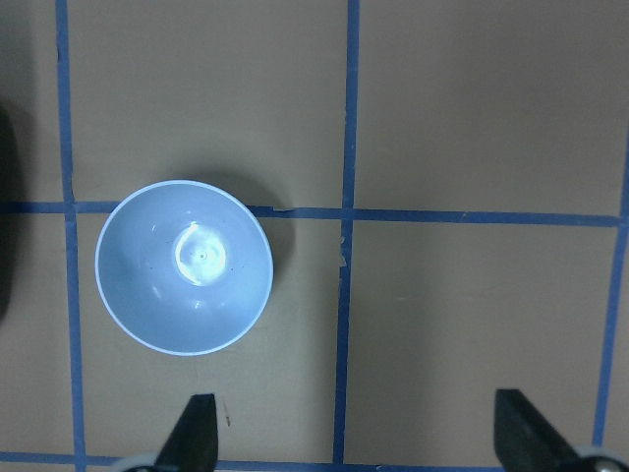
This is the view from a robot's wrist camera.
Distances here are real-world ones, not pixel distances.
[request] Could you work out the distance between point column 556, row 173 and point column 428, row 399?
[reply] About 0.231 m.
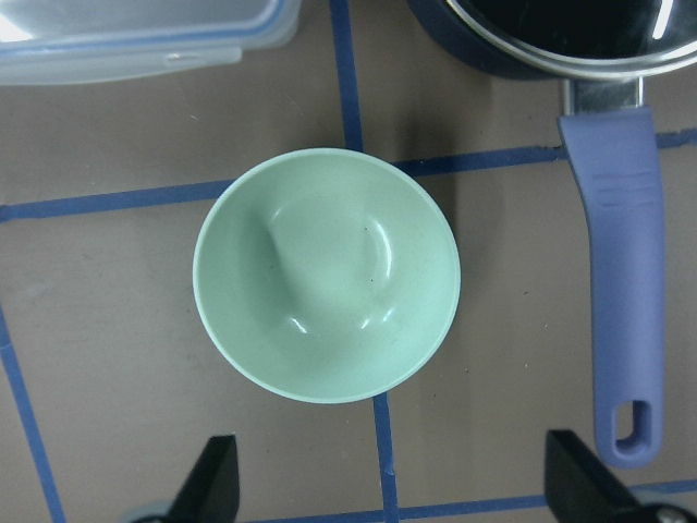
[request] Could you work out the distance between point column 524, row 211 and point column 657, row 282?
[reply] About 0.099 m.
